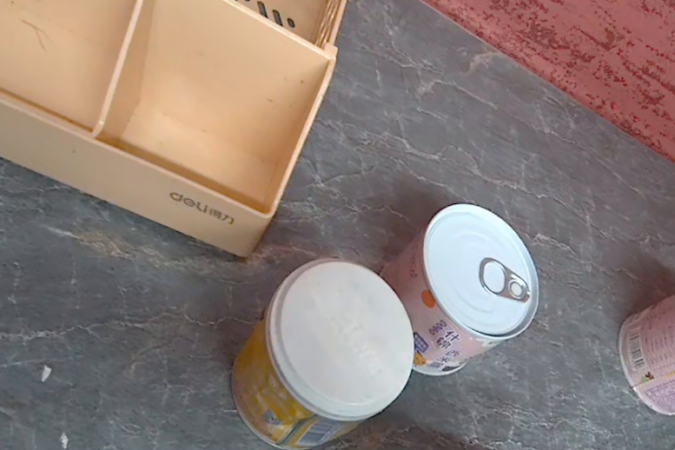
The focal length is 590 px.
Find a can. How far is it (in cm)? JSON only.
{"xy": [463, 276], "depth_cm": 31.2}
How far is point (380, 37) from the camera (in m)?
0.445
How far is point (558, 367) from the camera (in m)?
0.400
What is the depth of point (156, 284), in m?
0.293
